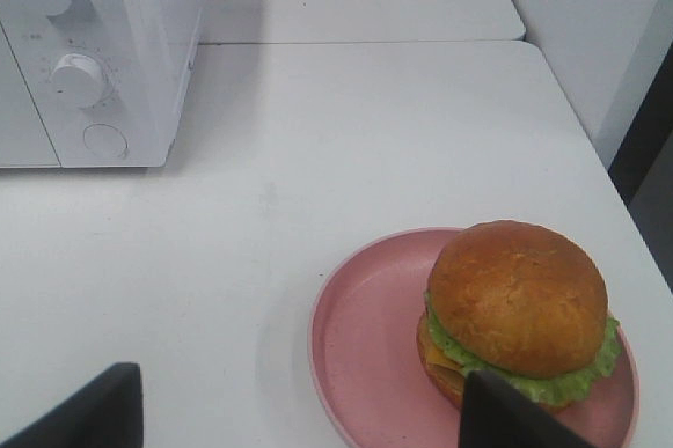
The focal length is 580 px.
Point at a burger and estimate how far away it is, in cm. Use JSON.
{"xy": [517, 300], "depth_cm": 32.0}
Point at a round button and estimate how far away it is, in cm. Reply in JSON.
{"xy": [79, 78], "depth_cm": 43.0}
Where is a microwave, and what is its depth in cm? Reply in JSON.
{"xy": [50, 83], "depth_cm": 44.9}
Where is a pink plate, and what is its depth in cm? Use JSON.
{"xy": [382, 404], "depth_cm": 37.3}
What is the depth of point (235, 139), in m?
0.566
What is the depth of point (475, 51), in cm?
66.4
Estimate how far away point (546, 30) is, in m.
0.655
